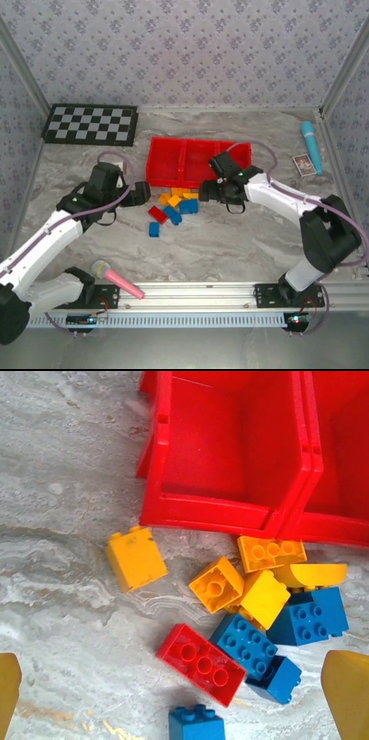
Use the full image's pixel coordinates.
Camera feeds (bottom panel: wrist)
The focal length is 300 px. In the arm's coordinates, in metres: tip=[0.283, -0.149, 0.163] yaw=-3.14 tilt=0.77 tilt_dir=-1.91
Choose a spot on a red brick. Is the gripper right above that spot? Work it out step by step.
Red brick: pixel (202, 663)
Spot straight below the gripper: (109, 652)
Offset right in the image ≈ 0.069 m
Offset up in the image ≈ -0.009 m
Image right, in the arm's axes = (cos(yaw), sin(yaw)) = (cos(-3.14), sin(-3.14)) = (-1.000, -0.002)
Image up, in the arm's axes = (-sin(yaw), cos(yaw)) = (0.002, -1.000)
Move = offset right * image right + offset up * image up = 0.069 * (-1.000, -0.002) + (-0.009) * (0.002, -1.000) = (-0.069, 0.009) m
Goal = tip + move = (0.283, -0.149) + (-0.069, 0.009) = (0.214, -0.140) m
Distance to move = sqrt((-0.069)^2 + 0.009^2) = 0.070 m
Lined up (within 0.02 m)? 0.070 >= 0.02, so no
